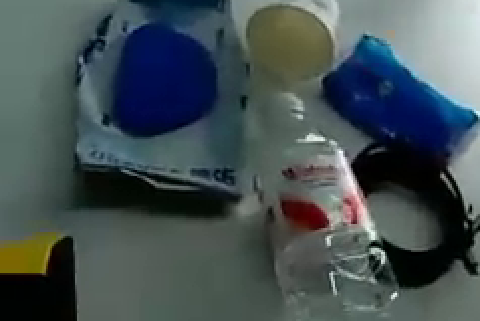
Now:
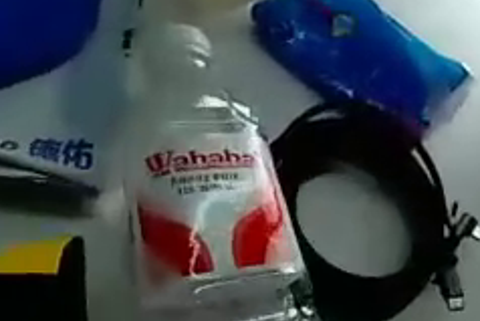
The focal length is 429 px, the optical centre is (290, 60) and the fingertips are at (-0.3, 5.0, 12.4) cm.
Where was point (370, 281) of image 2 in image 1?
[416, 254]
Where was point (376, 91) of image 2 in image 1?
[412, 133]
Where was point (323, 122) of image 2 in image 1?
[378, 155]
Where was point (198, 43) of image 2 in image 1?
[296, 104]
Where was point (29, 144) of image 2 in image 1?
[188, 170]
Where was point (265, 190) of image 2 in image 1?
[353, 186]
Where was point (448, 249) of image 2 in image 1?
[468, 236]
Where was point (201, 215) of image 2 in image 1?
[320, 198]
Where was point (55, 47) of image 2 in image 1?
[192, 108]
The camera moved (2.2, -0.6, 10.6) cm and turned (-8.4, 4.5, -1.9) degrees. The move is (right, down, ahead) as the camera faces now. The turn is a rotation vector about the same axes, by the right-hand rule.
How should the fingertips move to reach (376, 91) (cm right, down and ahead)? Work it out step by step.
Match in image 1: (412, 133)
Lens distortion: too large to triangulate
Depth by eye ≈ 25.8 cm
Right of the camera = (x − centre x) × depth ÷ focal length = (376 − 290) × 25.8 ÷ 429 = 5.2 cm
Down from the camera = (y − centre y) × depth ÷ focal length = (91 − 60) × 25.8 ÷ 429 = 1.9 cm
From the fingertips = (right, down, depth) − fingertips = (5.2, 1.9, 25.8) − (-0.3, 5.0, 12.4) = (5.5, -3.1, 13.4) cm
If I closed now, would that point be between the fingertips? no
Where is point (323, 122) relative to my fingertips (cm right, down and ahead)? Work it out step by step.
Match in image 1: (378, 155)
Lens distortion: too large to triangulate
Depth by eye ≈ 22.0 cm
Right of the camera = (x − centre x) × depth ÷ focal length = (323 − 290) × 22.0 ÷ 429 = 1.7 cm
Down from the camera = (y − centre y) × depth ÷ focal length = (122 − 60) × 22.0 ÷ 429 = 3.2 cm
From the fingertips = (right, down, depth) − fingertips = (1.7, 3.2, 22.0) − (-0.3, 5.0, 12.4) = (2.0, -1.8, 9.6) cm
If I closed now, would that point be between the fingertips? no
